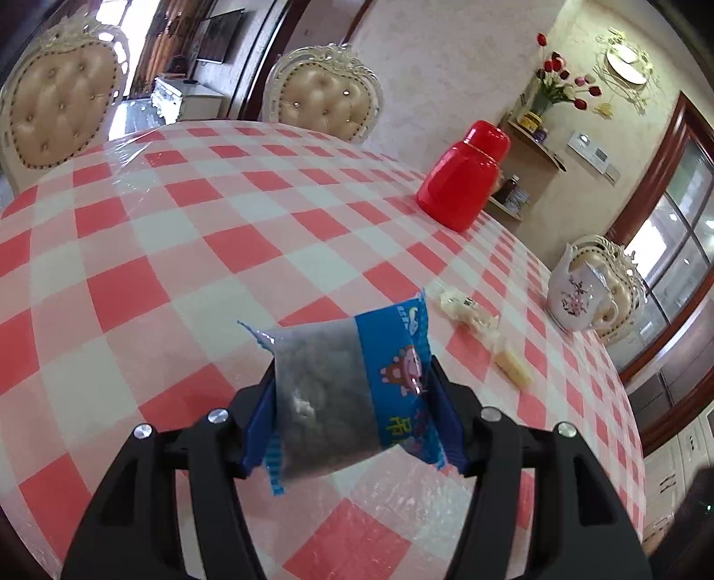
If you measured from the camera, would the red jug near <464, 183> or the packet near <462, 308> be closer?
the packet
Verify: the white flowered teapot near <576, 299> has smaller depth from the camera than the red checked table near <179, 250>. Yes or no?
no
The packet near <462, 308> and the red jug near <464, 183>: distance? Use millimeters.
306 millimeters
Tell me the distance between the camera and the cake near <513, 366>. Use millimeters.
262 millimeters
